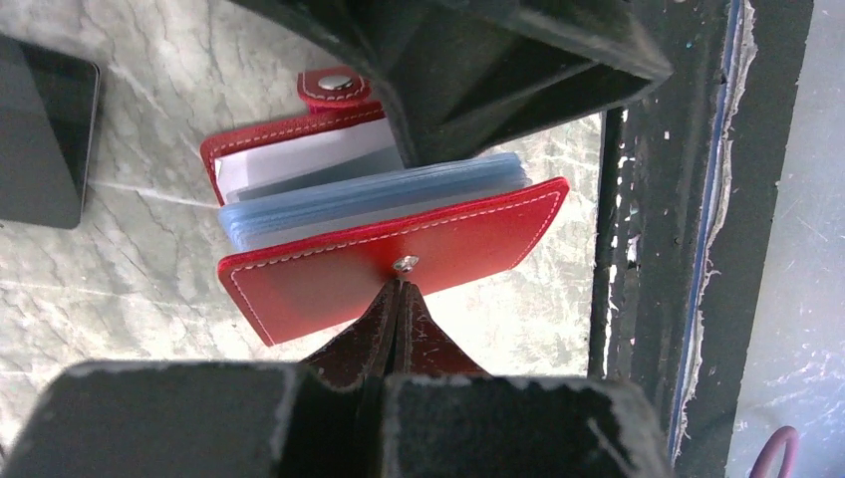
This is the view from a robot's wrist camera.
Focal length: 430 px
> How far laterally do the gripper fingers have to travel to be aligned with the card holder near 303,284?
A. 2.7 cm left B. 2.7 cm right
A.
